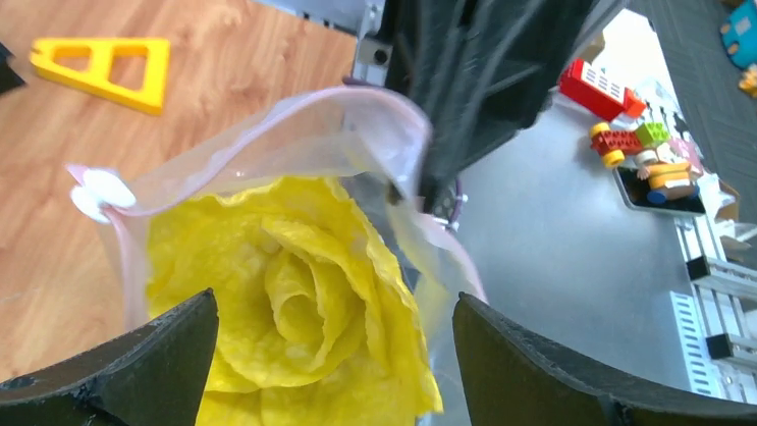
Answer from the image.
Lateral shift needed to align the end effector with the bag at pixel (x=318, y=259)?
=> Left 0.6 cm.
How far into the scene is the bag, counting from the camera?
=> Around 15.7 cm.
